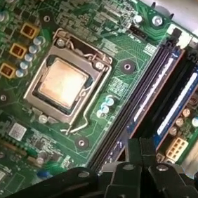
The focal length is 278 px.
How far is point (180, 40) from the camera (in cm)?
20.5
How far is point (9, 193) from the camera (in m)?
0.181
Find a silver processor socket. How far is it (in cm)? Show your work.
Location: (62, 83)
Edges: (46, 115), (87, 44)
Size in pixels = sqrt((87 - 46)^2 + (115 - 44)^2) = 82 px
True size ≈ 6.7 cm
Depth = focal length * true size / size in pixels = 278 * 6.7 / 82 = 22.7 cm
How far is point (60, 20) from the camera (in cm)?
22.1
